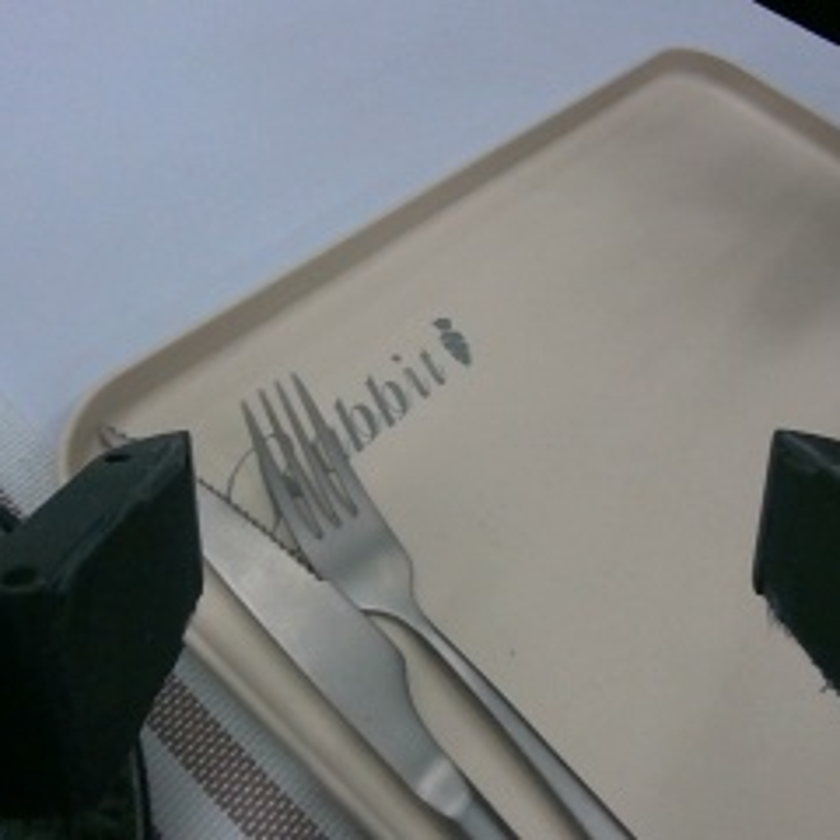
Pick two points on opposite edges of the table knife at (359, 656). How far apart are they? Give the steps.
True span ≈ 2.0 cm
Endpoints: (320, 692), (383, 636)
Span in the image = sqrt((383 - 320)^2 + (692 - 636)^2) = 84 px
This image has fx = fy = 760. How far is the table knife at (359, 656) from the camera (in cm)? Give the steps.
Depth = focal length * true span / span in the image = 760 * 2.0 / 84 = 18.1 cm
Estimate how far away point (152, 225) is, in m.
0.256
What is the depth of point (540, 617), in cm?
20.1
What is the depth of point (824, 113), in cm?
41.1
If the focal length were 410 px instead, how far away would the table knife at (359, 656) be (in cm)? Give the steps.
Depth = focal length * true span / span in the image = 410 * 2.0 / 84 = 9.8 cm
